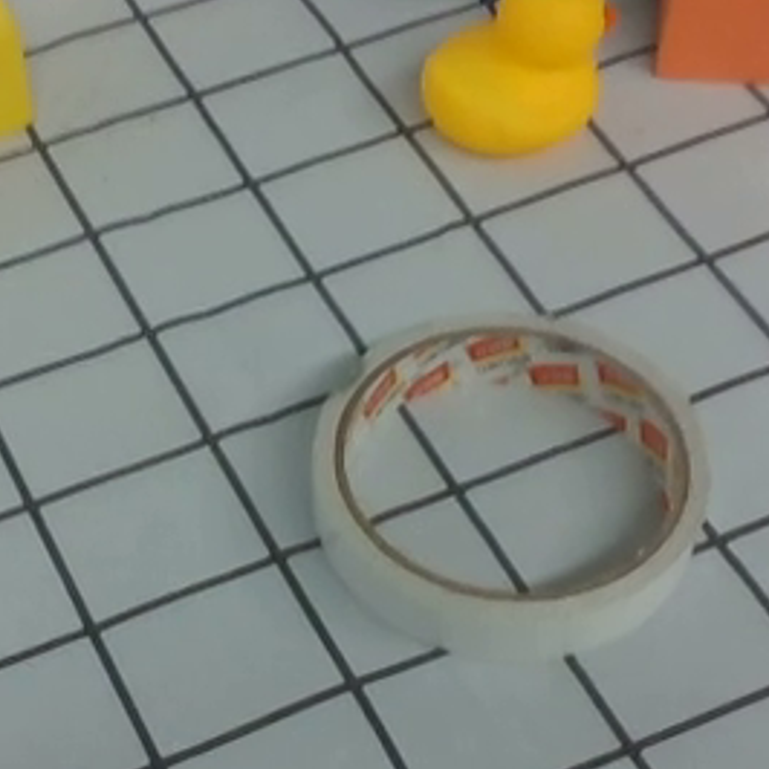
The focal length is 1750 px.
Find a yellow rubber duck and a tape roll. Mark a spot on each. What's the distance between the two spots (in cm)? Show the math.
Yellow rubber duck: pixel (507, 91), depth ≈ 47.8 cm
Tape roll: pixel (501, 625), depth ≈ 39.1 cm
Offset in the image plane ≈ 14.4 cm
Depth offset = 47.8 − 39.1 = 8.7 cm
Total distance = √(offset in the image plane² + depth offset²) = √(14.4² + 8.7²) = 16.8 cm
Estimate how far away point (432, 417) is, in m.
0.441
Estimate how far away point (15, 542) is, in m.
0.422
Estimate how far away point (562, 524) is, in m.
0.421
